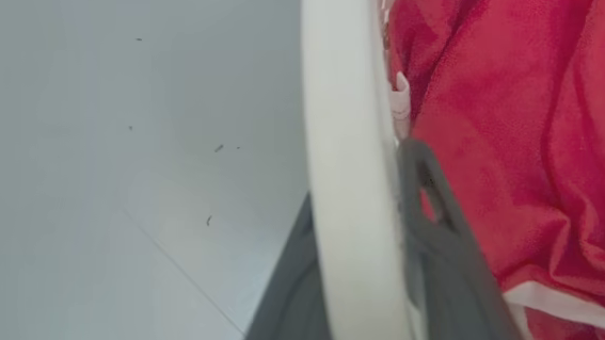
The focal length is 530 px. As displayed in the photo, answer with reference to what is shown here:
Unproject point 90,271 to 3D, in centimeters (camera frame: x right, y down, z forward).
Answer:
(-8.6, 4.0, 23.8)

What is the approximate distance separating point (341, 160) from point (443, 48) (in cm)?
13.5

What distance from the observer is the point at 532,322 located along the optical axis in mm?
170

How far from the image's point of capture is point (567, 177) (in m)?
0.17

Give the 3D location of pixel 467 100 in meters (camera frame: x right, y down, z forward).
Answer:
(0.059, -0.024, 0.180)

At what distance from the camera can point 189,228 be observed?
0.23 metres

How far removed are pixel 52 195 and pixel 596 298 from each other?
0.693 ft

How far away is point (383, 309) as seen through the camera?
0.07m

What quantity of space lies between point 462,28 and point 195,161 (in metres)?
0.12

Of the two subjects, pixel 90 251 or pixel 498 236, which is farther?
pixel 90 251

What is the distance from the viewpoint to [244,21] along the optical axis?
22.2cm

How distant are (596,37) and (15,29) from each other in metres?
0.23

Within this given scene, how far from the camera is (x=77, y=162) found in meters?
0.23

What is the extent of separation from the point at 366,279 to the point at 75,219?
0.20m

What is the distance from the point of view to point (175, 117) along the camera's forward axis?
22.9cm

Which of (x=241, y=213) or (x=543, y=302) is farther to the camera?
(x=241, y=213)

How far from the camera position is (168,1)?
225mm

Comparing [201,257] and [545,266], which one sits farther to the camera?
[201,257]

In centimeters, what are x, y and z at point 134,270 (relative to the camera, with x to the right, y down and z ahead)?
(-6.8, 4.0, 23.6)

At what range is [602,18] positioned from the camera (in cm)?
15.6
